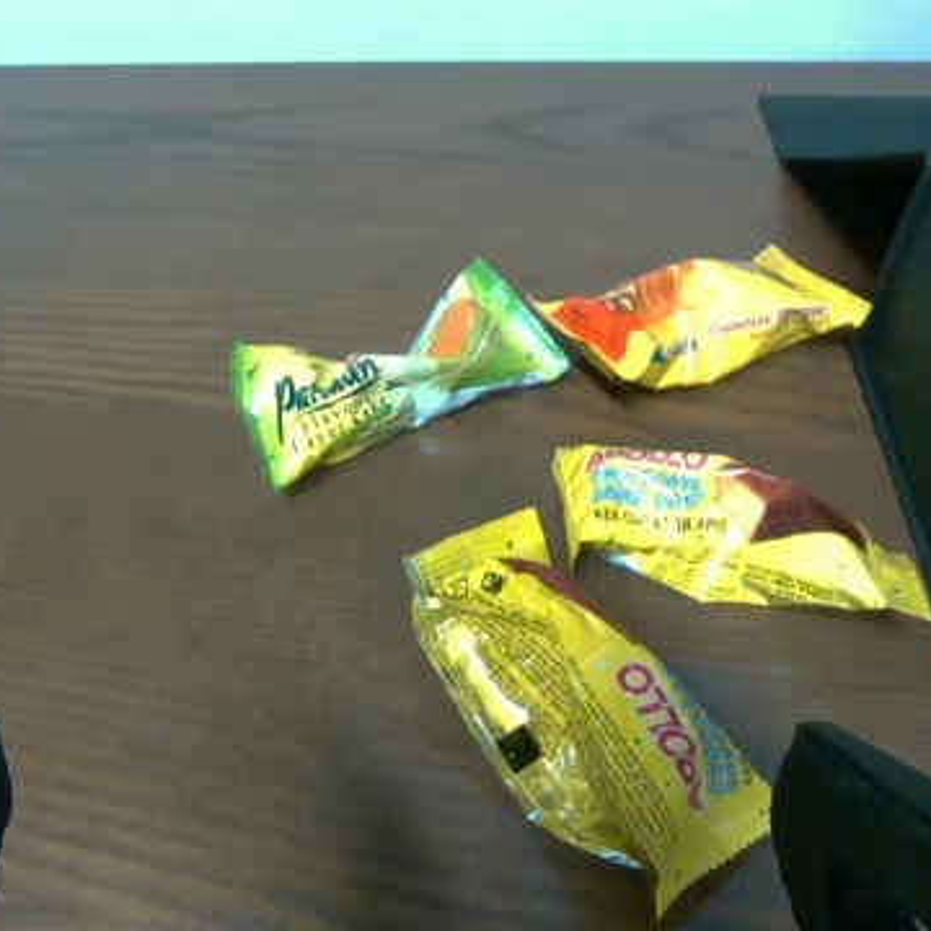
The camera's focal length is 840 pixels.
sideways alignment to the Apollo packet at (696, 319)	11.7 centimetres right
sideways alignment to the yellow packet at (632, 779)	6.0 centimetres right
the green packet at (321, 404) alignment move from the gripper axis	2.1 centimetres left; 3.7 centimetres down
